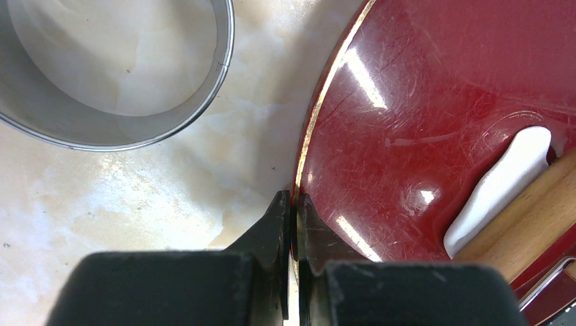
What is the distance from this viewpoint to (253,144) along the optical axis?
0.135m

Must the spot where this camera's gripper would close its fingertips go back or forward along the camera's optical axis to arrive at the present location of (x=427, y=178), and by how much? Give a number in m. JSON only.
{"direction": "forward", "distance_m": 0.019}

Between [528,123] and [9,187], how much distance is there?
10.26 inches

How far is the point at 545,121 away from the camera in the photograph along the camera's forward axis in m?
0.175

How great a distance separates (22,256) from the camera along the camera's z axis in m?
0.125

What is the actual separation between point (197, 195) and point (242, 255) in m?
0.109

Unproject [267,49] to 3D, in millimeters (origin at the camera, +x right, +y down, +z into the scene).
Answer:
(-11, -47, 121)

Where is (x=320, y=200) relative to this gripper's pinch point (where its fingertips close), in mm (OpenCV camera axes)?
(15, 0, 3)

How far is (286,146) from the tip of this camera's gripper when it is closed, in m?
0.029

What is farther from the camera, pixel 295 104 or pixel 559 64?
pixel 559 64

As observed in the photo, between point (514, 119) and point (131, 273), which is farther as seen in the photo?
point (514, 119)

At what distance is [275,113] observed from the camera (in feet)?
0.435

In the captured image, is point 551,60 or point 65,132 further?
point 551,60

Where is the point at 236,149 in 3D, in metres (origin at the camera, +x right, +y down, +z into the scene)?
(-0.026, -0.006, 0.134)

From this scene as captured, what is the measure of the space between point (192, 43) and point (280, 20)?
1.41 inches

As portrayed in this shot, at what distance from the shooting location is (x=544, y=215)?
171 millimetres

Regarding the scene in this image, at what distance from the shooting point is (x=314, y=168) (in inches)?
5.68

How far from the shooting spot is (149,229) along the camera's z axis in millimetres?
137

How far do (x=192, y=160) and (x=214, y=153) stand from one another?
1.0 centimetres

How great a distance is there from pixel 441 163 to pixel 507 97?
1.99 inches

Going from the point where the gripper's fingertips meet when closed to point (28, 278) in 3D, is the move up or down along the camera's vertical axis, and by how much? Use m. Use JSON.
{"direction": "down", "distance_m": 0.032}

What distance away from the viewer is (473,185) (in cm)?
18.0

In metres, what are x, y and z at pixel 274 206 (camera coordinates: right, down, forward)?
(-0.008, 0.018, 0.119)

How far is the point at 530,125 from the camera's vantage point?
0.570 feet

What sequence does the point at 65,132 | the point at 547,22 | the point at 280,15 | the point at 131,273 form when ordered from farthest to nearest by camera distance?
the point at 547,22
the point at 280,15
the point at 65,132
the point at 131,273

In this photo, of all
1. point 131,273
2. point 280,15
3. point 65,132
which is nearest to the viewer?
point 131,273

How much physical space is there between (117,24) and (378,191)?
0.140m
